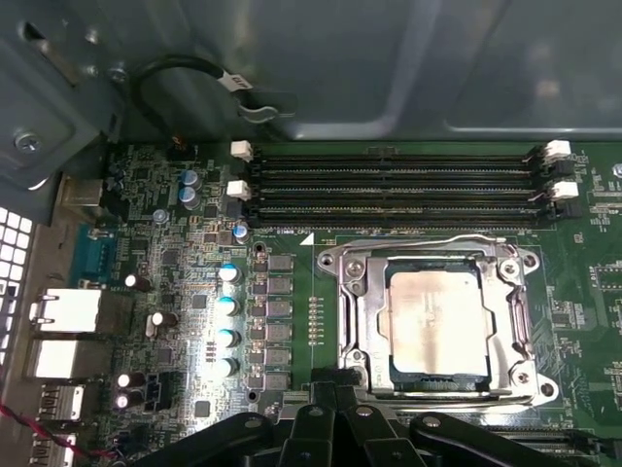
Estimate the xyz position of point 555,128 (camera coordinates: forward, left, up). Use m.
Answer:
(0.189, -0.122, 0.054)

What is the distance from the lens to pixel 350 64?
0.500 ft

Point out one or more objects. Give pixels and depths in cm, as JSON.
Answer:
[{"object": "motherboard", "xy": [293, 322], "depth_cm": 17.6}]

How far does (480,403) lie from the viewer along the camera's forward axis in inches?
6.38

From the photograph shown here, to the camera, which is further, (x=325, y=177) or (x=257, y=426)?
(x=325, y=177)

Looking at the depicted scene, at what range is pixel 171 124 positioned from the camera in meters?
0.185

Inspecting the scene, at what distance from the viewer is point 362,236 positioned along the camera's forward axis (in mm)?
185

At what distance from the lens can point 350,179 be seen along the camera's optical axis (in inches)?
7.56

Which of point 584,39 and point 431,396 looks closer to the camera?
point 584,39

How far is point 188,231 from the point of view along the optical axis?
18.9cm

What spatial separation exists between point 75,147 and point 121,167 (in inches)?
2.15

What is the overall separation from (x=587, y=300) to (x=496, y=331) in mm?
49

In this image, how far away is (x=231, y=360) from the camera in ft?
0.559

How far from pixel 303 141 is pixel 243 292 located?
83 millimetres

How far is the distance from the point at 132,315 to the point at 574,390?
0.658 feet

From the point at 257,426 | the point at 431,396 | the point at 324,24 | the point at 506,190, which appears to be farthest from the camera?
the point at 506,190

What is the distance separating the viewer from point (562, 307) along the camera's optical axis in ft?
0.571

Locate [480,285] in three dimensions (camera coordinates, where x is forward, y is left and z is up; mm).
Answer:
(171, -76, -21)
